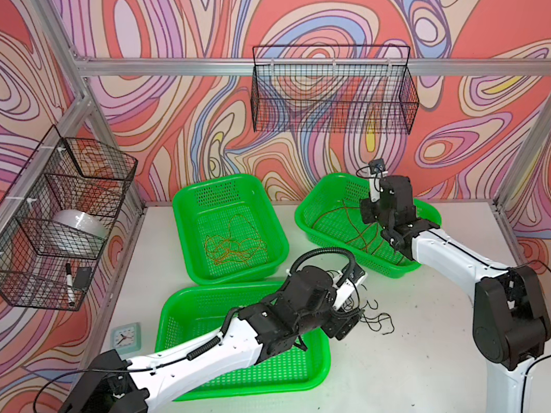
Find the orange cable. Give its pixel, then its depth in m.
(242, 242), 1.117 m
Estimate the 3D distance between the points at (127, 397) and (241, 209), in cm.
85.1
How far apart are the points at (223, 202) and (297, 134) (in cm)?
31.8
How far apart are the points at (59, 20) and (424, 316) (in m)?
1.099
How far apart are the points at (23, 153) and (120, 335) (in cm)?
44.5
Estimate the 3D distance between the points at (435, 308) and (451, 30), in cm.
68.5
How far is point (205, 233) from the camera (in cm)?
114.6
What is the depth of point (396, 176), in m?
0.780
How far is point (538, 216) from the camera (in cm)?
110.5
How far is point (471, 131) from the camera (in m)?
1.102
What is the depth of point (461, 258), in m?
0.621
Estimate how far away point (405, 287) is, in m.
1.037
